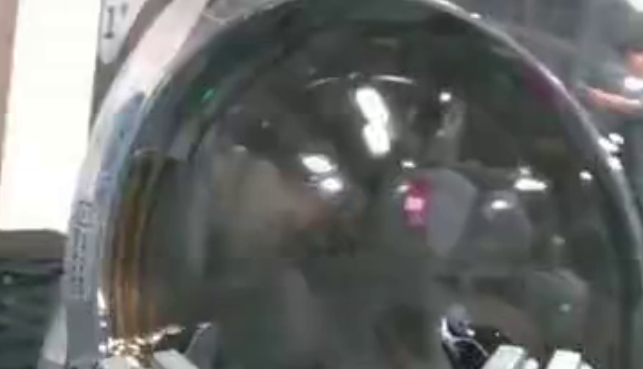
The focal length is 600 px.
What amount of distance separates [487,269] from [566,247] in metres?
0.06

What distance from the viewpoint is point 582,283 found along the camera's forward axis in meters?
0.36

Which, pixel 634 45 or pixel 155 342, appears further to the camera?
pixel 155 342

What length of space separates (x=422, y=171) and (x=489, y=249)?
7.2cm

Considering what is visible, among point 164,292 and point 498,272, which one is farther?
point 164,292

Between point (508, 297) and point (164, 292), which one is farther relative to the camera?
point (164, 292)

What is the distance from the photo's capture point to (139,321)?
1.832 ft

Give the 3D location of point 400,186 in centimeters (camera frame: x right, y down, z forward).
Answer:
(5.8, 0.2, 44.3)

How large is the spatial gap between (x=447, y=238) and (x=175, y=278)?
0.27m

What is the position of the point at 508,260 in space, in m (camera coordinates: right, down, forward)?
(0.123, 0.050, 0.394)

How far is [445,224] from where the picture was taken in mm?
422

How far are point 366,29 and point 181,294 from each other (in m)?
0.30

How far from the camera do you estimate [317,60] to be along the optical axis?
463 millimetres

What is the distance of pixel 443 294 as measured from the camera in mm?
422

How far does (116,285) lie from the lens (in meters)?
0.55

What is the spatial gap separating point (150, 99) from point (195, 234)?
12.9cm

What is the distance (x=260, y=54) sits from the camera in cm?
48.0

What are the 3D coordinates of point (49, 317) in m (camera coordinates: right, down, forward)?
(-0.905, 0.443, 1.942)

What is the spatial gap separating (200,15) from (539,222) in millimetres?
305

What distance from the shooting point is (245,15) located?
1.508 ft

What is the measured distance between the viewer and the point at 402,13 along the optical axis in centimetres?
40.6
